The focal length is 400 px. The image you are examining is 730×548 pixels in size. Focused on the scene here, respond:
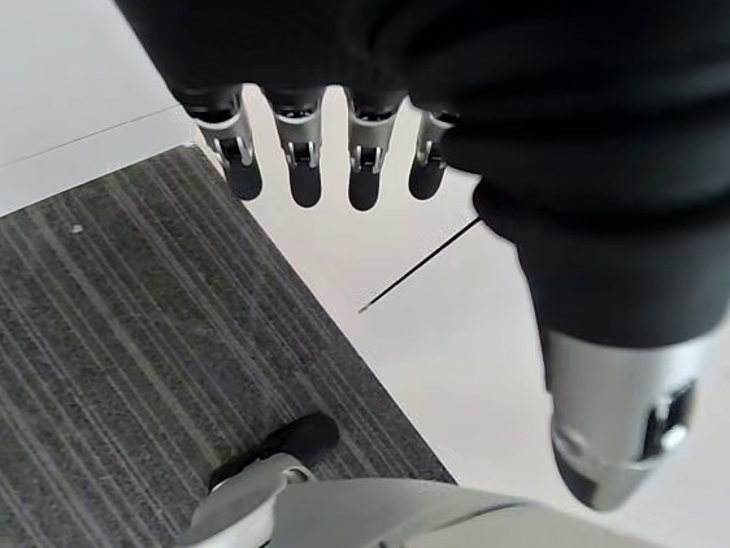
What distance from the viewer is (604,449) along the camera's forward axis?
3.10 inches

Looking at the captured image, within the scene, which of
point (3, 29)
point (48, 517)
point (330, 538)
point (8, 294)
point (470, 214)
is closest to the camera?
point (330, 538)

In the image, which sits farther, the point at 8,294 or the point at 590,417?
the point at 8,294

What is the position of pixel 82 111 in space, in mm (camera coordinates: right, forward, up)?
(-362, 531, 209)

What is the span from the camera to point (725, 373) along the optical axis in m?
0.249

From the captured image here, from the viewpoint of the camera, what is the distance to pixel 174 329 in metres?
0.606

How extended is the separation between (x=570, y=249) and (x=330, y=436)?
2.040ft

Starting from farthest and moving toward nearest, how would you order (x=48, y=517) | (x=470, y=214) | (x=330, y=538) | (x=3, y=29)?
(x=48, y=517) > (x=3, y=29) > (x=470, y=214) > (x=330, y=538)

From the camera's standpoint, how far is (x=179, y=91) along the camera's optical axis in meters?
0.099

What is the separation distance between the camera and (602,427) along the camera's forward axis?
0.076 m

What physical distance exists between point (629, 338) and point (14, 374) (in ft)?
2.241

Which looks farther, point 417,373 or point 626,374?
point 417,373

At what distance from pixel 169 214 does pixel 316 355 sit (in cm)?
33.0

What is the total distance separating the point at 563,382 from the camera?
0.245 ft

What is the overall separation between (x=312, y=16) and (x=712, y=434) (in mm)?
361

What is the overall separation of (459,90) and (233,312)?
0.633 metres

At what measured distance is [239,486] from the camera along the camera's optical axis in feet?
1.151

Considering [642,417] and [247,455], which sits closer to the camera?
[642,417]

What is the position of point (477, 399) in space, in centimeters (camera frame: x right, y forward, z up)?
(13.7, 48.3, -15.2)

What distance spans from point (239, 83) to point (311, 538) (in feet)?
0.427

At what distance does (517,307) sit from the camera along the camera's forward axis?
36.0cm

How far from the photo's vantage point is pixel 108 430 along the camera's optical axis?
1.751ft

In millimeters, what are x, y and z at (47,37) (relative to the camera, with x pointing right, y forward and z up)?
(-329, 429, 246)
